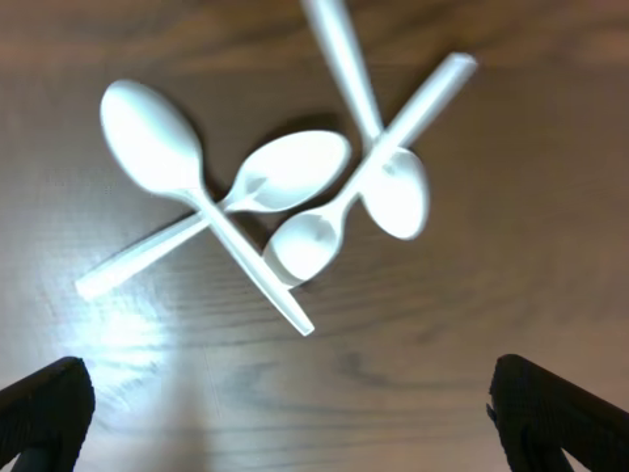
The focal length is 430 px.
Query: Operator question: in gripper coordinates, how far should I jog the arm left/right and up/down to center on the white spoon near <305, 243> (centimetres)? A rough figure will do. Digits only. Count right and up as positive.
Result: (1, -4)
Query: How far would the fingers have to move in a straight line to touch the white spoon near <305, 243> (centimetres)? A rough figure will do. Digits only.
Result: 16
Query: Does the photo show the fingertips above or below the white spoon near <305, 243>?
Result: below
